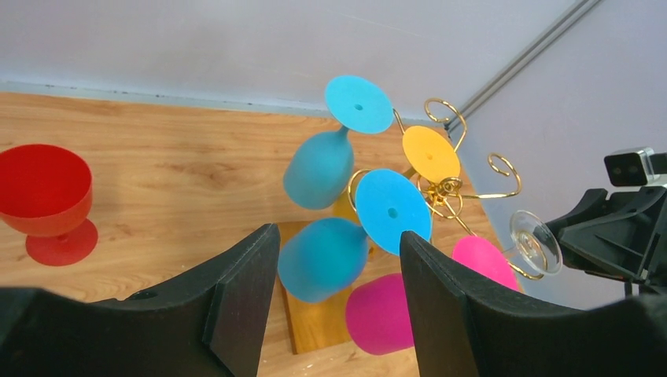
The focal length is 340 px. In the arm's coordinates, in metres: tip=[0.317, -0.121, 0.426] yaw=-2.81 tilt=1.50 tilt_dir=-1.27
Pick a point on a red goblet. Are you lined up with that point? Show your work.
Red goblet: at (45, 173)
Going straight down, the gripper lands at: (207, 363)
Gap right in the image ≈ -0.224 m
Gap up in the image ≈ 0.147 m
Image right, in the arm's axes = (cos(yaw), sin(yaw)) = (cos(-2.81), sin(-2.81)) = (-0.946, -0.326)
Image up, in the arm's axes = (-sin(yaw), cos(yaw)) = (0.326, -0.946)
Move = gap right × image right + gap up × image up = -0.224 × (-0.946, -0.326) + 0.147 × (0.326, -0.946) = (0.260, -0.066) m
New position = tip + move = (0.317, -0.121) + (0.260, -0.066) = (0.577, -0.187) m
Length of the move = √(0.260² + (-0.066)²) = 0.268 m
Lined up (within 0.02 m)? 0.268 ≥ 0.02, so no
